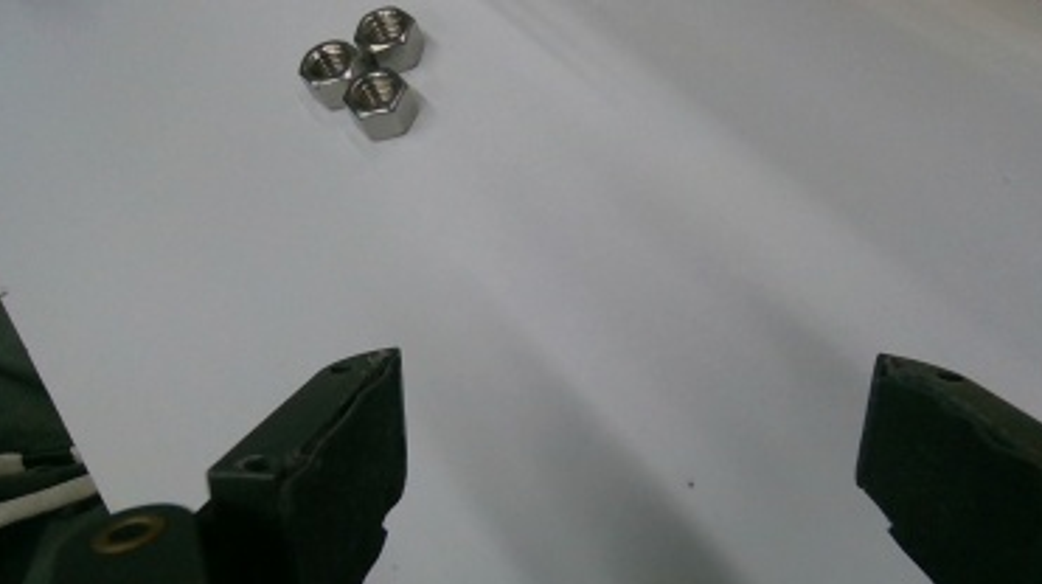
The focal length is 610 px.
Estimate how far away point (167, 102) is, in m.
0.23
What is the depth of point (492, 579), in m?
0.15
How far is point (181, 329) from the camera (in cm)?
19.2
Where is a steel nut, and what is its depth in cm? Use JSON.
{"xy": [330, 65], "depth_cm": 22.3}
